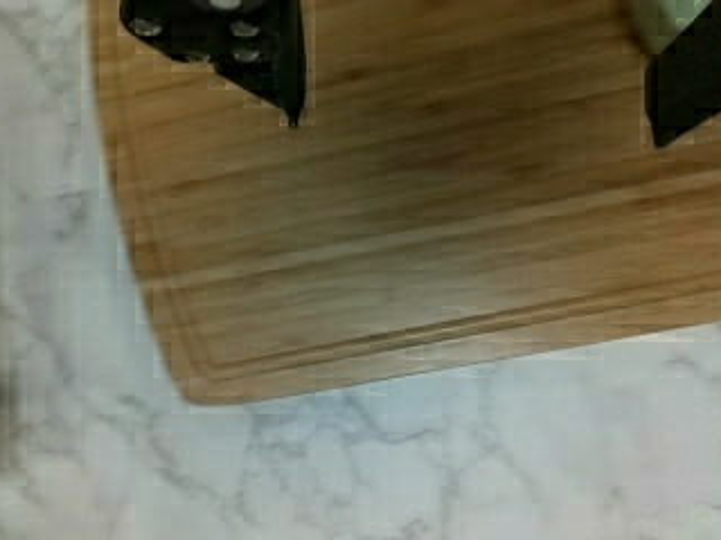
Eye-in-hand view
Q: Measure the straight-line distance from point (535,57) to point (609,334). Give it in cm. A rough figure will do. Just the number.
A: 15
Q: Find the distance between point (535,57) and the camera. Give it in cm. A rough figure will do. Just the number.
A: 37
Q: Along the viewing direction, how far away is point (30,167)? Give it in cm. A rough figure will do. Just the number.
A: 42
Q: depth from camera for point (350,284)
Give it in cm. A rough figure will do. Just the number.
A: 38
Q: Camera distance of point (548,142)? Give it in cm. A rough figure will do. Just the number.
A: 37
